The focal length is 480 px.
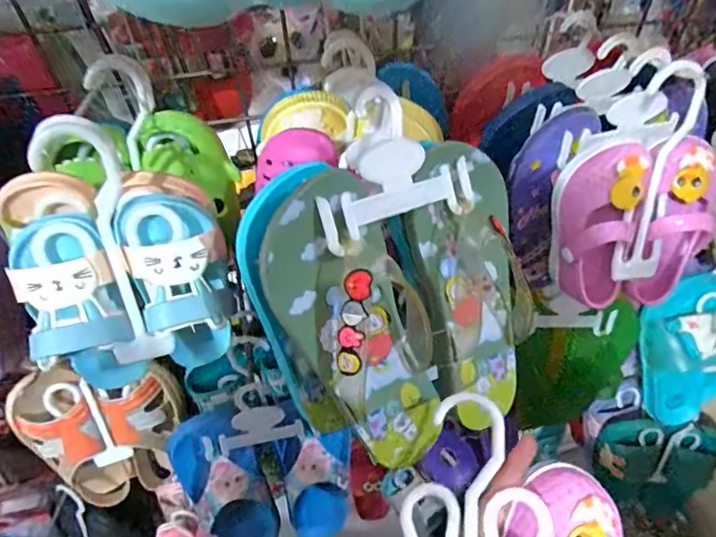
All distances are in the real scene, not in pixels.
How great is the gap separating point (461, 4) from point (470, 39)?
0.114 feet

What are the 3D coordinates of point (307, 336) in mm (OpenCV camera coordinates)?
(-32, 43, 305)

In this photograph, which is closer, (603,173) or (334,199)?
(334,199)

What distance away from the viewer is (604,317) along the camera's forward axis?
56.2 centimetres

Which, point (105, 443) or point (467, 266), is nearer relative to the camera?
point (467, 266)

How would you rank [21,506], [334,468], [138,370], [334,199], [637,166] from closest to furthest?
[334,199] < [637,166] < [138,370] < [334,468] < [21,506]

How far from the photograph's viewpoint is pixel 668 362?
0.599 meters

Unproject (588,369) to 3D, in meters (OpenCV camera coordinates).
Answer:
(0.293, 0.129, 0.609)

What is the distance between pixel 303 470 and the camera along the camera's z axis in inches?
19.43

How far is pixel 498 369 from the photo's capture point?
368 mm

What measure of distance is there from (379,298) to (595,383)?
440 millimetres

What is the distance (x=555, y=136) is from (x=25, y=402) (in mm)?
569

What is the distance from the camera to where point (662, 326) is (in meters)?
0.575

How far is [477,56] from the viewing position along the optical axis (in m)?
0.467

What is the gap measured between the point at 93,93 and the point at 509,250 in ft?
1.239

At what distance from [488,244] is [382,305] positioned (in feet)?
0.309

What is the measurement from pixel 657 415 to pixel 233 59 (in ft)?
2.273

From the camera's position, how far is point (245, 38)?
1.464ft

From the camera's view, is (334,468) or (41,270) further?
(334,468)

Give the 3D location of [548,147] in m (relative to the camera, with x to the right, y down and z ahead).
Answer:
(0.150, -0.095, 0.375)

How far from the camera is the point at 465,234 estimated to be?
34.5 centimetres

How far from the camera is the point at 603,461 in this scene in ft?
2.524

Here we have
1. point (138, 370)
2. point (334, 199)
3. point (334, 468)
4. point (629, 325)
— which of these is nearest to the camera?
point (334, 199)
